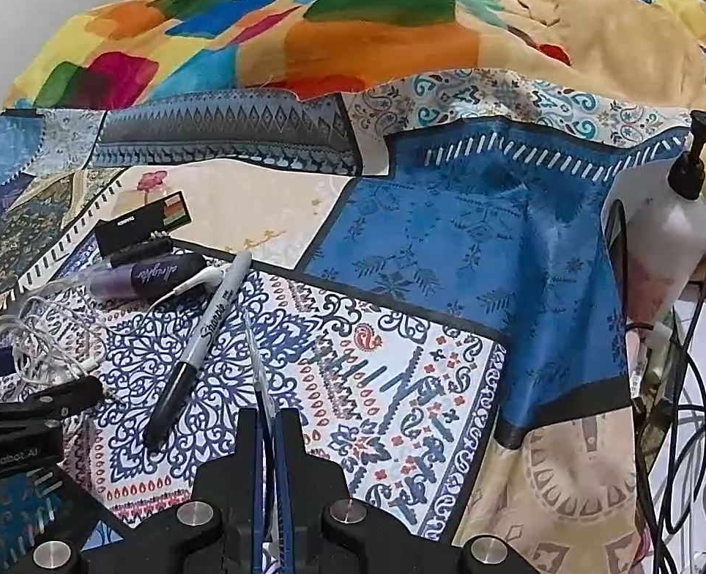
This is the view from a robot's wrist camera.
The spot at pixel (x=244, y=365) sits 23.0 centimeters from the camera.
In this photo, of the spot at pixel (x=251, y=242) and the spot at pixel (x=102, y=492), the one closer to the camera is the spot at pixel (x=102, y=492).
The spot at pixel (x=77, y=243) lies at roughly 31.9 centimeters from the camera.
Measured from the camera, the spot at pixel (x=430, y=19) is 37.8 centimeters away.
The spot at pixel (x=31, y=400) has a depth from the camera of 16.4 centimeters.
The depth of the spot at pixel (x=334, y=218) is 29.2 centimeters.
